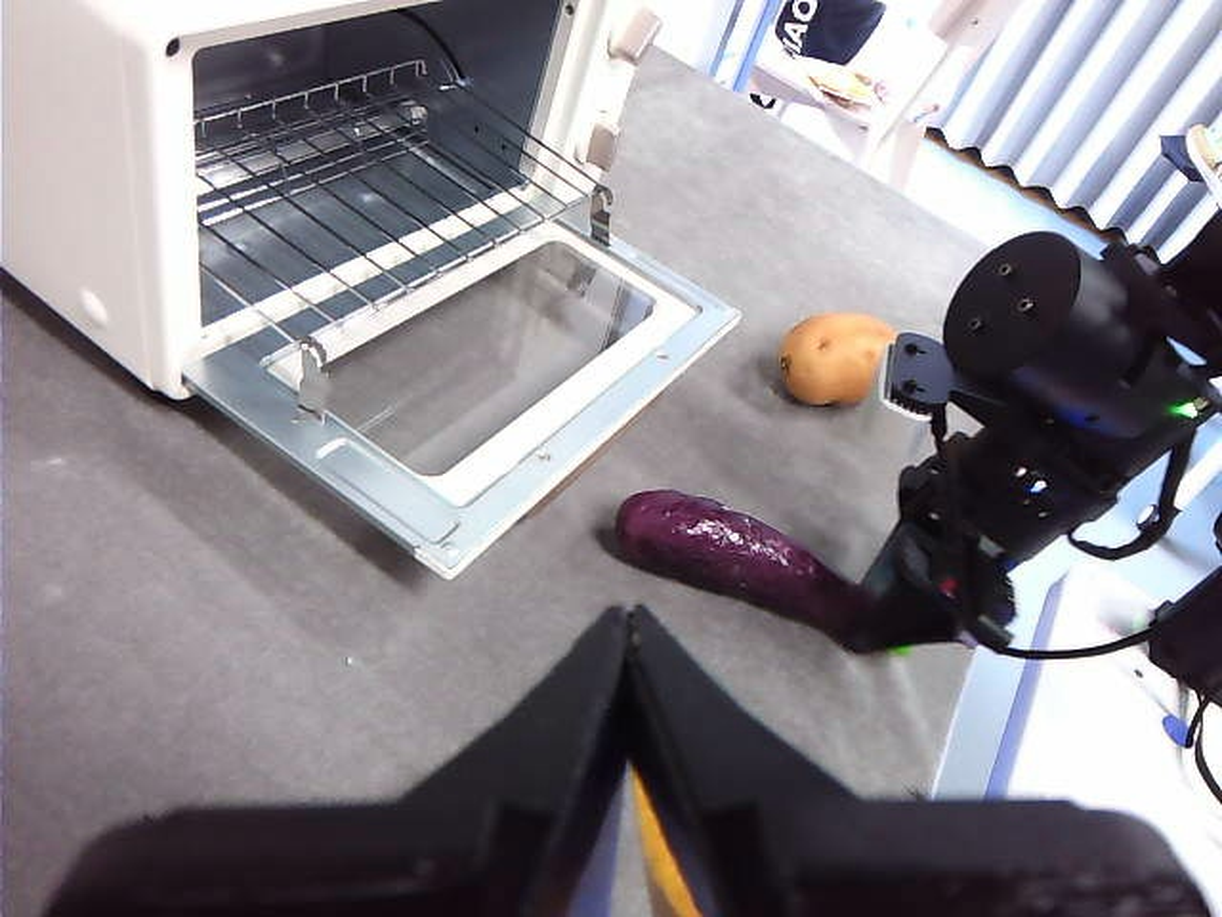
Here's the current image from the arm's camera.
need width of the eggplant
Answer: around 4.1 centimetres
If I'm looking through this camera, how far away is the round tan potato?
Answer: around 56.8 centimetres
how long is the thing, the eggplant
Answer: around 13.8 centimetres
